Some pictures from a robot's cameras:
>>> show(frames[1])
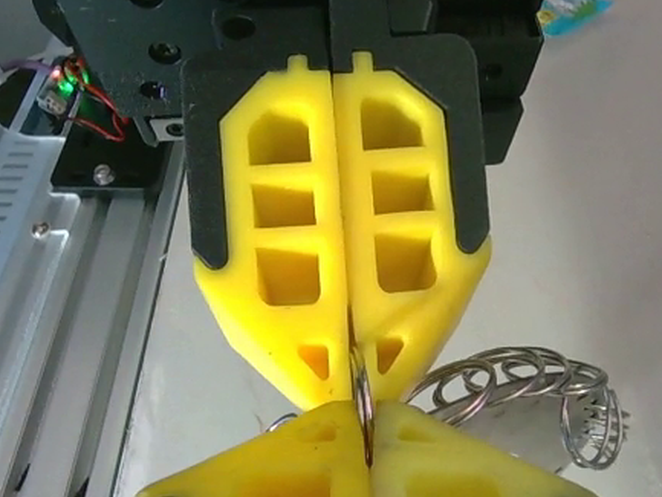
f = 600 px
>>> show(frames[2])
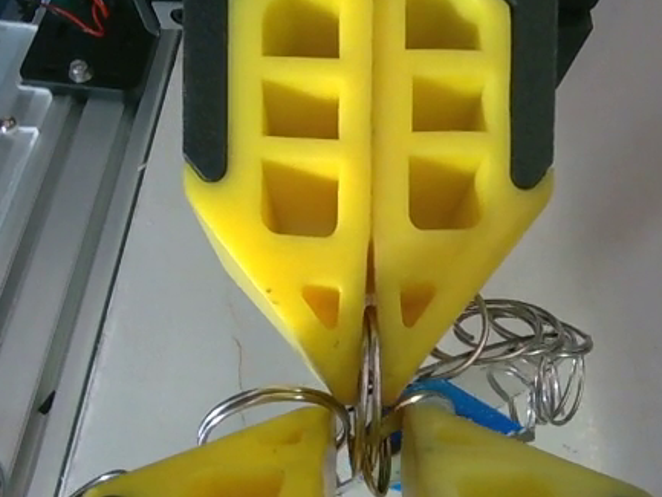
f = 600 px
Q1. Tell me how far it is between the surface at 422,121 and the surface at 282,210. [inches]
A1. 1.0 inches.

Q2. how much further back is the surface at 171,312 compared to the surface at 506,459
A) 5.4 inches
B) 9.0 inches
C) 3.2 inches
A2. B

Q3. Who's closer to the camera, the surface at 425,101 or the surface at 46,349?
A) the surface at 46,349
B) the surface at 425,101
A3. B

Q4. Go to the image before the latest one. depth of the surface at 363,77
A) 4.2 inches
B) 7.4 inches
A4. A

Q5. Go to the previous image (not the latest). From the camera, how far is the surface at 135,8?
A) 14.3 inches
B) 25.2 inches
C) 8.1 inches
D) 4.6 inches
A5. D

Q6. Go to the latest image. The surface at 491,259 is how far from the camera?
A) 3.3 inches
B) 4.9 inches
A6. A

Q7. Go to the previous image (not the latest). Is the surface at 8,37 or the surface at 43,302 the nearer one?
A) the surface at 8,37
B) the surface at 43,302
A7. B

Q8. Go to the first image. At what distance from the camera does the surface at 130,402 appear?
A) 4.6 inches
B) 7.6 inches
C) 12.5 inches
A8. C

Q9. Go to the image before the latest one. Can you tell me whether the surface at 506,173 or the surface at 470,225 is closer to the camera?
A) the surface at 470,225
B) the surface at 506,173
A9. A

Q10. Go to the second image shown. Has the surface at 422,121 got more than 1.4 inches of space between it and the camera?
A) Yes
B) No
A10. A

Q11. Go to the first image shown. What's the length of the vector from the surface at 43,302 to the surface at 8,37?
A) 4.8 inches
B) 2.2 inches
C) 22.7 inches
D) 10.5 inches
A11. D

